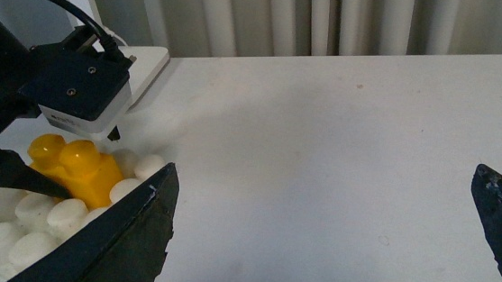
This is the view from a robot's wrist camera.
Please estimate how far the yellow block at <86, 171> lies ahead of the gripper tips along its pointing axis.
4.6 in

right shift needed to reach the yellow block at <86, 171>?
no

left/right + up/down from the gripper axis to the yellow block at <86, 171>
left 6.0 in / down 4.2 in

